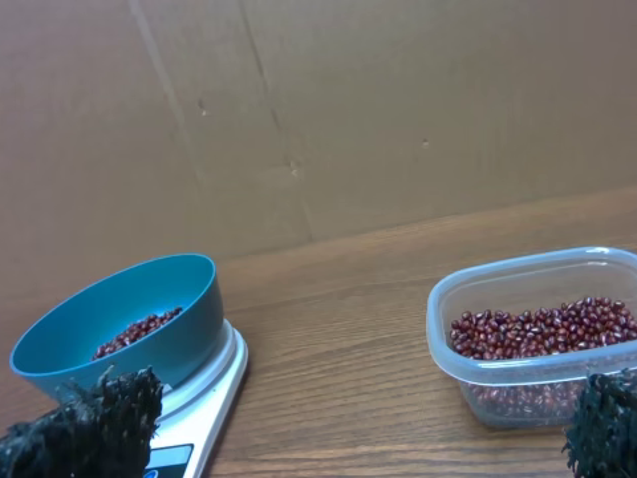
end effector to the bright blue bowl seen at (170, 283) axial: 0.31 m
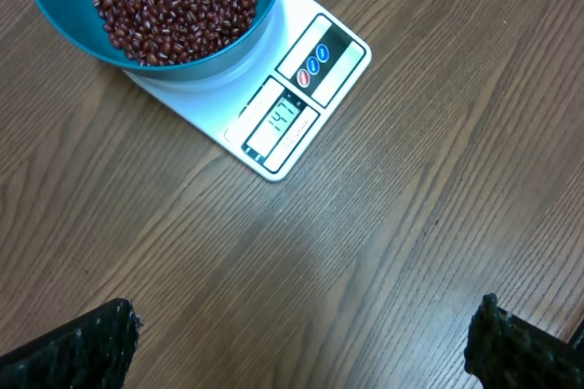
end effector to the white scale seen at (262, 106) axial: 0.23 m
